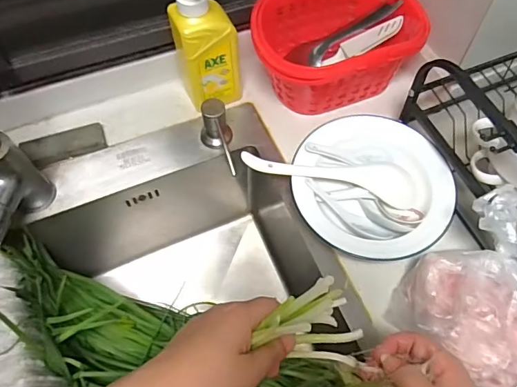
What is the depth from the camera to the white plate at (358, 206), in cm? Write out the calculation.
Edges: (290, 188), (456, 188)
Real size parallel to the image plane: about 20.7 cm
Size in the image = 456 - 290 = 166 px
Focal length: about 440 px
Distance = focal length * real size / size in the image = 440 * 20.7 / 166 = 54.9 cm
